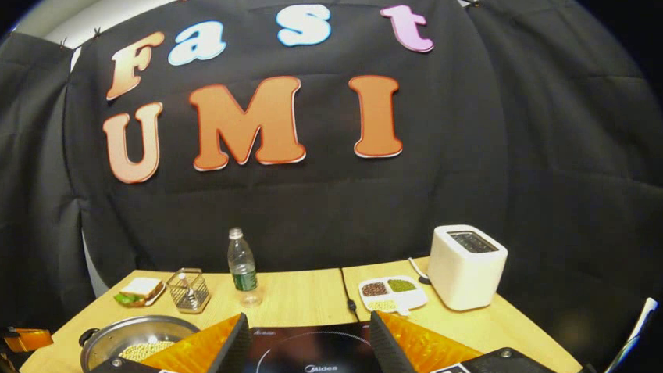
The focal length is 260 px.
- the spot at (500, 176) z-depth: 87.1 cm.
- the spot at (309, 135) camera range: 79.3 cm.
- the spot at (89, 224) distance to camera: 69.6 cm.
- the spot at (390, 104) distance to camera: 81.8 cm.
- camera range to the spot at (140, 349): 28.1 cm.
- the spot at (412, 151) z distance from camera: 84.8 cm.
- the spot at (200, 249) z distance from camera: 80.8 cm.
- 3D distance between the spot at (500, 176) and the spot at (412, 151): 42.4 cm.
